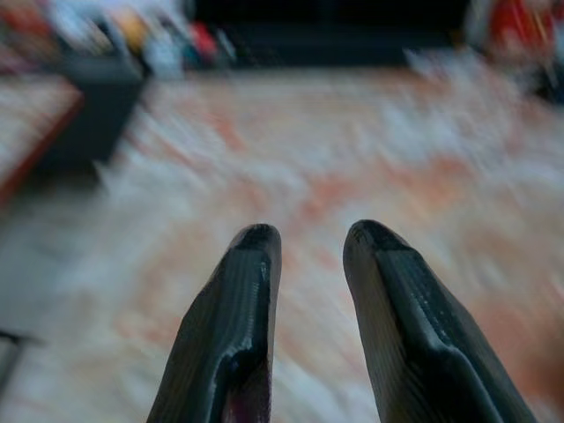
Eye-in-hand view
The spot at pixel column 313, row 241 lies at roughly 37.9 cm from the camera.
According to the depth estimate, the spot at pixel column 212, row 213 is 40.9 cm from the camera.
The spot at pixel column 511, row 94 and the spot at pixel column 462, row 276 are 67.2 cm apart.
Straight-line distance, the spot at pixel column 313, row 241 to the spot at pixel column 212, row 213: 12.0 cm.
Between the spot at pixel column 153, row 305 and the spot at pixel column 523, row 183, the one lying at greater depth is the spot at pixel column 523, row 183.
